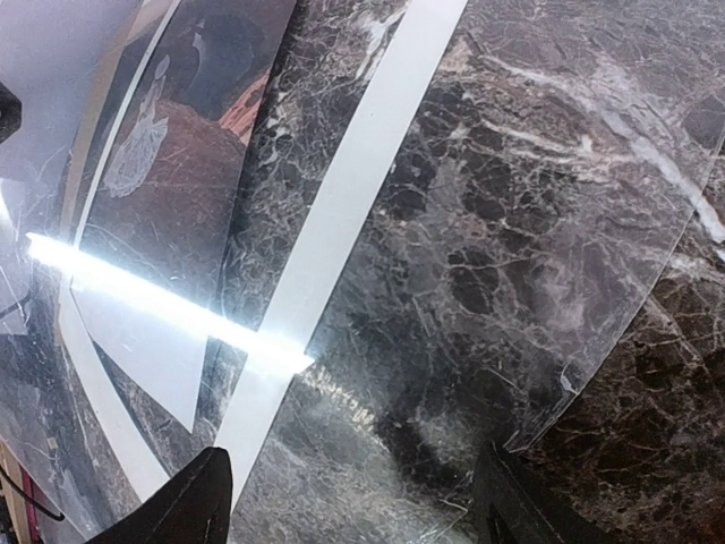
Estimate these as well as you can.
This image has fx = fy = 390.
Prompt: What's farther from the viewpoint: pixel (x=364, y=243) or pixel (x=169, y=56)? Reply in plain English.
Response: It's pixel (x=169, y=56).

Prompt: What's farther from the viewpoint: pixel (x=337, y=385) or pixel (x=492, y=355)? Reply in plain English.
Response: It's pixel (x=337, y=385).

Prompt: What's farther from the viewpoint: pixel (x=389, y=297) or pixel (x=551, y=241)? Reply in plain English.
Response: It's pixel (x=389, y=297).

Prompt: Depth to pixel (x=466, y=158), please. Reply in plain English.
Response: I'd estimate 110 millimetres.

Prompt: Checking: how far is pixel (x=169, y=56) from pixel (x=466, y=158)? Reply in plain English.
Response: Looks like 257 millimetres.

Prompt: how far away is pixel (x=492, y=355) from pixel (x=337, y=385)
Reply in plain English.
Response: Looks like 53 millimetres.

Prompt: How far do you reckon pixel (x=364, y=243) is from pixel (x=389, y=297)? Reply in plain English.
Response: Best guess: 20 millimetres.

